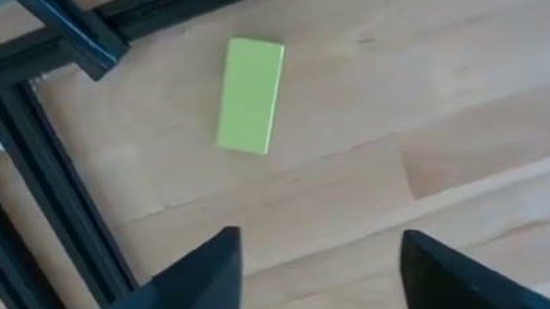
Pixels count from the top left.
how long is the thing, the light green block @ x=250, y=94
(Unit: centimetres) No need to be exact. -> Maybe 6 cm.
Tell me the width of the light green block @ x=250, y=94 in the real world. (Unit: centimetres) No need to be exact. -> I'd put it at 3 cm.
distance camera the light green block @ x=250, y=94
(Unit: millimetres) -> Close to 232 mm.
